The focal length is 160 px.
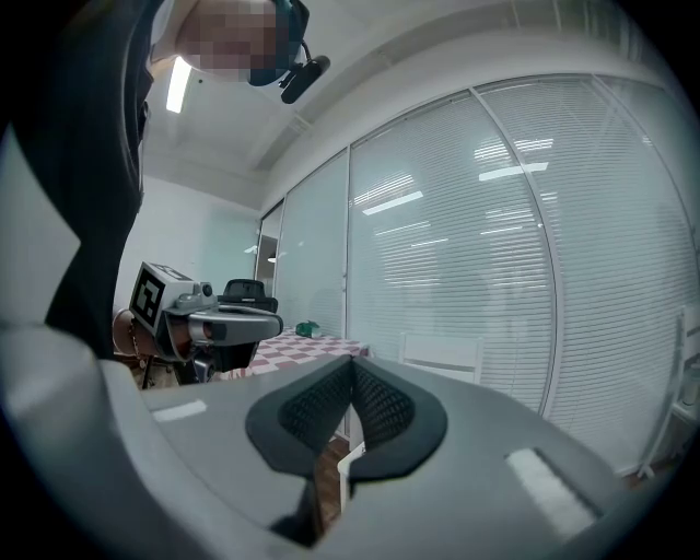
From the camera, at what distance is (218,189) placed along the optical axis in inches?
86.03

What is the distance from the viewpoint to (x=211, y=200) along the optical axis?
2.11 m

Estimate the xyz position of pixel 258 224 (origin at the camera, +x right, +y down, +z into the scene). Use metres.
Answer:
(-1.636, -0.822, 2.666)

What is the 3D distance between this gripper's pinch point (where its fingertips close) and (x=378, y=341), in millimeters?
862

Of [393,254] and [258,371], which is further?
[393,254]

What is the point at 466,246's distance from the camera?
0.65m

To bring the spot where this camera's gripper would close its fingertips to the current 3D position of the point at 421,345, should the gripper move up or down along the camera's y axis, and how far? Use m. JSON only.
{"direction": "down", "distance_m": 0.279}

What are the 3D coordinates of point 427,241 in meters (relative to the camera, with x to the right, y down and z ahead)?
(0.388, -0.149, 0.778)

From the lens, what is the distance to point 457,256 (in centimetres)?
67.0

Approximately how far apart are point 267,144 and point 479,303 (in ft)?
10.87

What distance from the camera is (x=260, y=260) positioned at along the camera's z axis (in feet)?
8.29

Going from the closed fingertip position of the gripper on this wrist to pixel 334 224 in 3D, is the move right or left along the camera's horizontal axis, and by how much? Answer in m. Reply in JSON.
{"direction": "left", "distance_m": 0.119}

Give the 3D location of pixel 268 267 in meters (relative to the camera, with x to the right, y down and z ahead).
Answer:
(-1.254, -0.050, 2.372)

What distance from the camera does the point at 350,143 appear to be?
125.8 cm

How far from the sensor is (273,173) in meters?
2.62

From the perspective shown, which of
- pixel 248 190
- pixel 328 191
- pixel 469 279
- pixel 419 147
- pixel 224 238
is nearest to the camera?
pixel 469 279

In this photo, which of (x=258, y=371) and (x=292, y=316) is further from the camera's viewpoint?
(x=292, y=316)

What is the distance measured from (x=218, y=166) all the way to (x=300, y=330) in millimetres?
3220

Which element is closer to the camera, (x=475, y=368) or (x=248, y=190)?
(x=475, y=368)

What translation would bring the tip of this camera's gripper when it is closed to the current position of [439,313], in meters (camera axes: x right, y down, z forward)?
(0.416, 0.143, 0.583)

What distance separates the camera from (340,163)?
4.371ft

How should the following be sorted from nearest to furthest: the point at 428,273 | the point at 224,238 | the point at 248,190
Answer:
the point at 428,273 → the point at 224,238 → the point at 248,190

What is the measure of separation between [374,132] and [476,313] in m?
1.46

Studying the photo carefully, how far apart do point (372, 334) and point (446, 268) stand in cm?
53.8

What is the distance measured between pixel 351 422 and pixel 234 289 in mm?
1261

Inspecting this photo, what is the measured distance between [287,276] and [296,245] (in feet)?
1.09

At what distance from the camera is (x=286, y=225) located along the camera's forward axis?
1838mm
